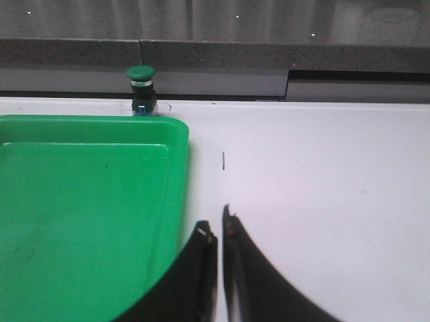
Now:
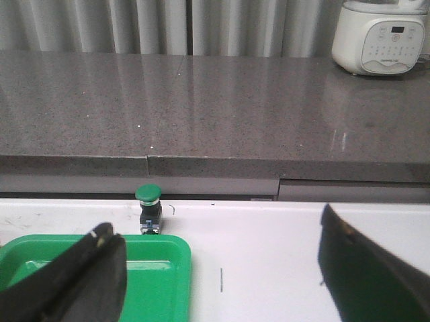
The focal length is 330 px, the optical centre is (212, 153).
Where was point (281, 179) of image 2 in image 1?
[290, 72]
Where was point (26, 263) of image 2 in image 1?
[4, 144]
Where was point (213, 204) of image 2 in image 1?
[214, 103]
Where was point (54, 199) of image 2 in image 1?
[38, 97]
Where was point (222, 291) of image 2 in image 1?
[223, 169]
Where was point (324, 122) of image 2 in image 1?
[337, 21]
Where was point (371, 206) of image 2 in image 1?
[388, 105]
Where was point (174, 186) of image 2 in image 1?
[170, 82]
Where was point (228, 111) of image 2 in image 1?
[231, 13]
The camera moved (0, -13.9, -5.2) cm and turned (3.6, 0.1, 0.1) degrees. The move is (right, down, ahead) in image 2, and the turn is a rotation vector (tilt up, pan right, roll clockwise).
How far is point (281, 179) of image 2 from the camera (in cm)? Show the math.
In image 1: (290, 72)
Lens distortion: small
With the camera's turn undone = (290, 72) rotated by (-3.6, -0.1, -0.1) degrees = (288, 94)
Disparity in y = 94 − 179 = -85 px
Pixels from centre = 94 − 153 = -59 px
Depth = (focal length × move down − pixels from centre × move ahead) ÷ disparity = (330 × (-13.9) − (-59) × (-5.2)) ÷ (-85) = (-4587 − 306.8) ÷ (-85) = -4893.8 ÷ (-85) = 57.6 cm
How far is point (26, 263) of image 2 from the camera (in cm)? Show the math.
In image 1: (4, 144)
Lens distortion: small
With the camera's turn undone = (4, 144) rotated by (-3.6, -0.1, -0.1) degrees = (3, 165)
Disparity in y = 165 − 263 = -98 px
Pixels from centre = 165 − 153 = 12 px
Depth = (focal length × move down − pixels from centre × move ahead) ÷ disparity = (330 × (-13.9) − 12 × (-5.2)) ÷ (-98) = (-4587 − (-62.4)) ÷ (-98) = -4524.6 ÷ (-98) = 46.2 cm
